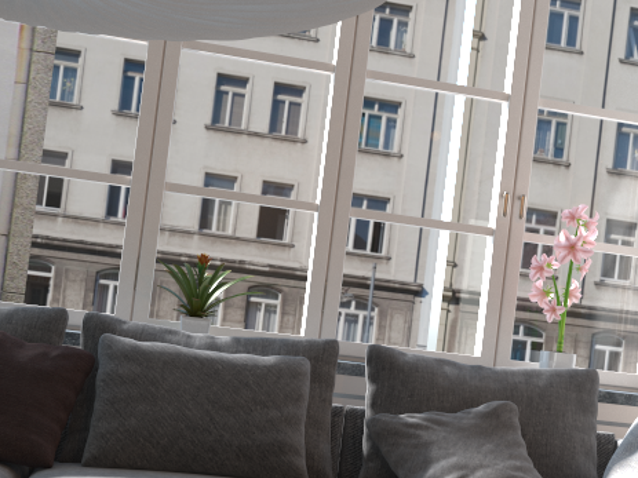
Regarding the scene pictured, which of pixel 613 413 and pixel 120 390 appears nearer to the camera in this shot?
pixel 120 390

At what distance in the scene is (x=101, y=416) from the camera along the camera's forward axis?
3623mm

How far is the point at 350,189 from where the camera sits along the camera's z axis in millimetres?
4632

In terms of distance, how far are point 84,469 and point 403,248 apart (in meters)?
54.5

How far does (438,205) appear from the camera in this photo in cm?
5773

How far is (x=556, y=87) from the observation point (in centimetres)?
5470

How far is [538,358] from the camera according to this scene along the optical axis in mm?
53391

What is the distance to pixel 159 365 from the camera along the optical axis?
3.73 metres

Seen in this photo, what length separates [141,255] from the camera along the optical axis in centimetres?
451

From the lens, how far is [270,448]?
3641mm

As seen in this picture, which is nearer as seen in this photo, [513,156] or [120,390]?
[120,390]

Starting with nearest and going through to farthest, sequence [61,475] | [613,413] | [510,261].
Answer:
[61,475] → [613,413] → [510,261]

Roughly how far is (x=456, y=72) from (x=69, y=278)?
69.0 feet

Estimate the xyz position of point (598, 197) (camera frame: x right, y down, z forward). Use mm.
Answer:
(12469, -1862, 53664)

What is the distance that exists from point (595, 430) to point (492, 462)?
578mm

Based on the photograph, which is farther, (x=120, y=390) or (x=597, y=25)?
(x=597, y=25)

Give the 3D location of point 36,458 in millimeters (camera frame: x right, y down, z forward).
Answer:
(-794, 621, 3506)

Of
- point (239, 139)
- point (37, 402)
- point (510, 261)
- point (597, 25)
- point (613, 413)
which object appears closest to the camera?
point (37, 402)

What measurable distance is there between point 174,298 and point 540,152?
18822 mm

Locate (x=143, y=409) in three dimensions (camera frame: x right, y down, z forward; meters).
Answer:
(-0.51, 0.51, 3.64)

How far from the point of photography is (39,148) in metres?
59.7

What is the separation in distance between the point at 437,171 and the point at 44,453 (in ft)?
180

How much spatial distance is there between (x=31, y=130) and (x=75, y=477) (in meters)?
58.2
